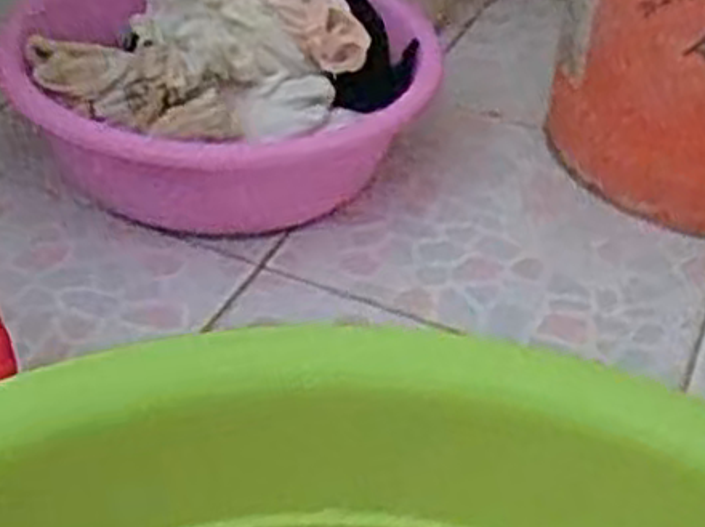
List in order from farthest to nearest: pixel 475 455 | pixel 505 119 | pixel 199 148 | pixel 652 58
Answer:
1. pixel 505 119
2. pixel 652 58
3. pixel 199 148
4. pixel 475 455

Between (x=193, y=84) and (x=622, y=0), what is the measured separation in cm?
32.0

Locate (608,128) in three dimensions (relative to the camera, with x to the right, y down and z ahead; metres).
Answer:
(0.196, -0.104, 0.877)

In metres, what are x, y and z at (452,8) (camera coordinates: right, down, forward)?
(0.101, -0.256, 1.134)

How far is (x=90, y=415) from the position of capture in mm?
404

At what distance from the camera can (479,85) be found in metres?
1.098

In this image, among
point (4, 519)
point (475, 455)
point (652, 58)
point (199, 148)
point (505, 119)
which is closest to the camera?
point (4, 519)

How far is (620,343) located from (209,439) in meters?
0.434

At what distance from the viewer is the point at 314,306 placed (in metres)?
0.778

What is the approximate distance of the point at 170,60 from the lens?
0.753 meters

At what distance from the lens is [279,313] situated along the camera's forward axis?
30.58 inches

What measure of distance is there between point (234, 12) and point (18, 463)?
509mm

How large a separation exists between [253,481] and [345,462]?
0.036m

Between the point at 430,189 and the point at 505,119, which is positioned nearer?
the point at 430,189

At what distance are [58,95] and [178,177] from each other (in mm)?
112

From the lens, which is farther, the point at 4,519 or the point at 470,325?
the point at 470,325

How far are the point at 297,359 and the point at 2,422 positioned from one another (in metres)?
0.110

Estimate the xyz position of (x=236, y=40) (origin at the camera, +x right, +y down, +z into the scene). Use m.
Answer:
(-0.084, -0.161, 0.807)

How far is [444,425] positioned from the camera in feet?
1.462

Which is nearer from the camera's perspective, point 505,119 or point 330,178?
point 330,178

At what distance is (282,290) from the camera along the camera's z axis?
78.0 cm

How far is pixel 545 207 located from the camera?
91.5 cm

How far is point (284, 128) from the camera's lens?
81.2cm
